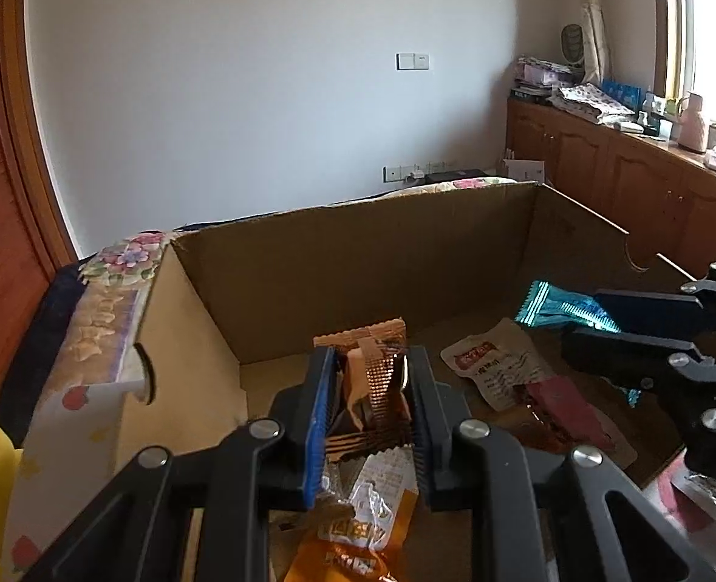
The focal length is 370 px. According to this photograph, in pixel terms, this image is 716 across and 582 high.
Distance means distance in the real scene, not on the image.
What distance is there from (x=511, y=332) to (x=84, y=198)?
204.2 centimetres

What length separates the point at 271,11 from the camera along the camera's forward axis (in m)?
1.28

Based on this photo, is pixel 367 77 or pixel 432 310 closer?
pixel 432 310

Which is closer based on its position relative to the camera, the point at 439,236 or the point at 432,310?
the point at 439,236

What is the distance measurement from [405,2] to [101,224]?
191.8 centimetres

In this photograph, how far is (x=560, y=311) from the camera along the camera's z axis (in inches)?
4.95

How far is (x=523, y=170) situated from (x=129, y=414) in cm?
197.9

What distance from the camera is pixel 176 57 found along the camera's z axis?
4.230 feet

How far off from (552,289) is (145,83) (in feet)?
6.02

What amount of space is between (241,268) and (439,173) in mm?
1881

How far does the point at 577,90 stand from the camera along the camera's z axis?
134.6 centimetres

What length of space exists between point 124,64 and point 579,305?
74.52 inches

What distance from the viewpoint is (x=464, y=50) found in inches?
61.82

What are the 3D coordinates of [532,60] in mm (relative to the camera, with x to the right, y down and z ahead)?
(921, -1203, 1539)

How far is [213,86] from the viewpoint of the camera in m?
1.42

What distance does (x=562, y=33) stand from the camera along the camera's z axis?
5.098 feet

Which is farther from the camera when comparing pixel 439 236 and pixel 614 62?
pixel 614 62

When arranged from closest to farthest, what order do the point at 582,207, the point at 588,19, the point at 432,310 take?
1. the point at 582,207
2. the point at 432,310
3. the point at 588,19

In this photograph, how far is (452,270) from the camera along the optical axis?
1.002 feet

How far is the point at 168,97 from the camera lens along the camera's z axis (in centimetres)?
138.9

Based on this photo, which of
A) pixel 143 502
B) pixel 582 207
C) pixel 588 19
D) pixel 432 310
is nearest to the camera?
pixel 143 502

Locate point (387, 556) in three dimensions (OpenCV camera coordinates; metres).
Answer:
(0.014, 0.143, 0.163)

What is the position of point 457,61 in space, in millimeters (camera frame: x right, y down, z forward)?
(504, -1164, 1601)
